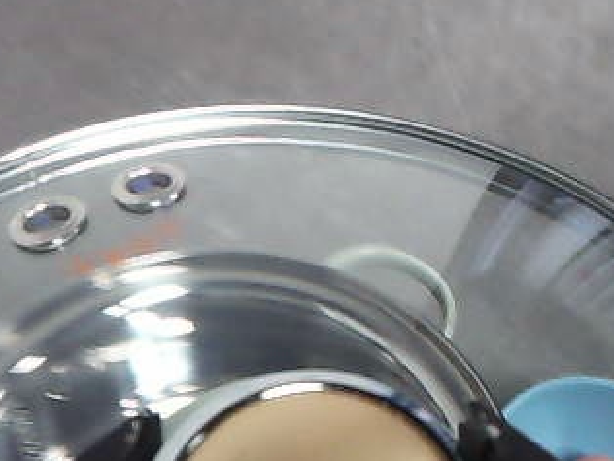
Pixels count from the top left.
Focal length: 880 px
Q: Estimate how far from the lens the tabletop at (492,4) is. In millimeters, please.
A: 766 mm
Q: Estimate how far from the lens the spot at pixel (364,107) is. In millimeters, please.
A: 670 mm
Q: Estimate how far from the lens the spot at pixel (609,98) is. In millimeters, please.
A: 687 mm
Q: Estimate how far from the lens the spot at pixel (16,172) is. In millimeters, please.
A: 192 mm
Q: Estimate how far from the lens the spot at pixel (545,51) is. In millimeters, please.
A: 724 mm
